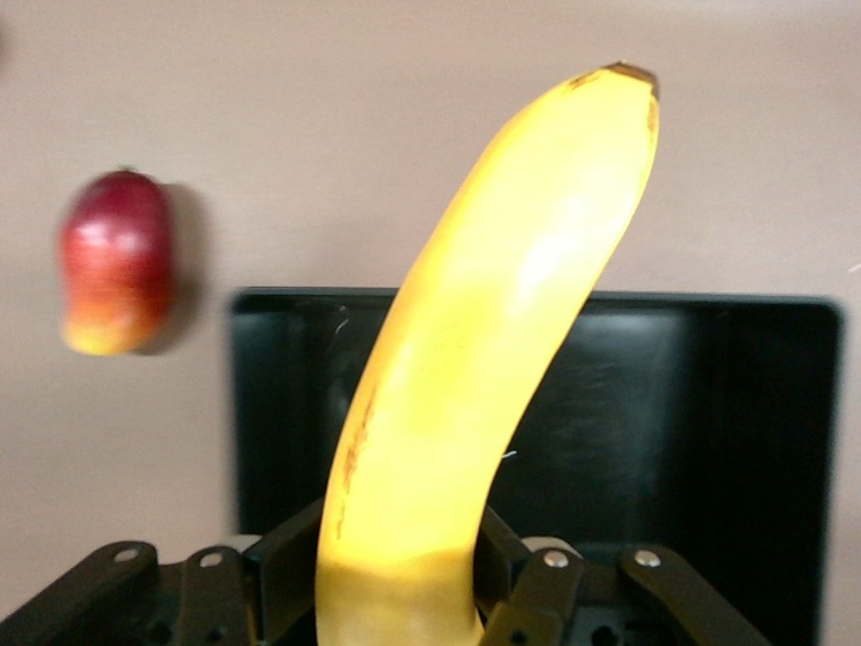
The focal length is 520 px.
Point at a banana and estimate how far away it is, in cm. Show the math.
Position in the image: (499, 350)
Edge pixels: (384, 323), (541, 379)
Apparent size = √((541 − 384)² + (379 − 323)²) = 167 px
Physical size ≈ 3.5 cm
Depth = focal length × physical size ÷ apparent size = 520 × 3.5 ÷ 167 = 10.9 cm
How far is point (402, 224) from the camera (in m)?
0.36
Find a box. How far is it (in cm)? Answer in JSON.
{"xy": [698, 403], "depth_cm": 36.7}
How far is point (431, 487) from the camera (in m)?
0.11
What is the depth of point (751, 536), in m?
0.33
